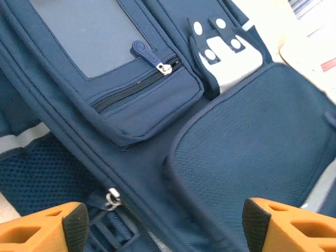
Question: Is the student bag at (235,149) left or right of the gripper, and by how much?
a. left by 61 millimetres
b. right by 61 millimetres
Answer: b. right by 61 millimetres

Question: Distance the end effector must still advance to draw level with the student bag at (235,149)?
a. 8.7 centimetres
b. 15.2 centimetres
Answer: a. 8.7 centimetres

